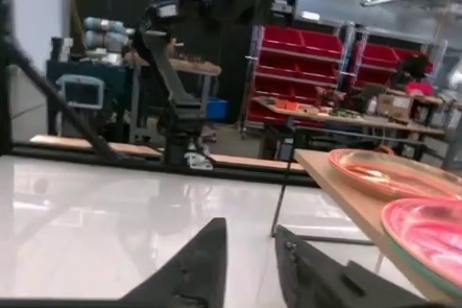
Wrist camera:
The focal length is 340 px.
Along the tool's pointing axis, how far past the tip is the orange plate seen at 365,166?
about 12.0 inches
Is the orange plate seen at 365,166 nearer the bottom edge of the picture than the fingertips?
no
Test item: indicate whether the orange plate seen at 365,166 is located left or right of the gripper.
right
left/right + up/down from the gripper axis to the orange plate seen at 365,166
7.1 inches to the right, 3.4 inches down
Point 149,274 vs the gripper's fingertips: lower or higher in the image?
lower
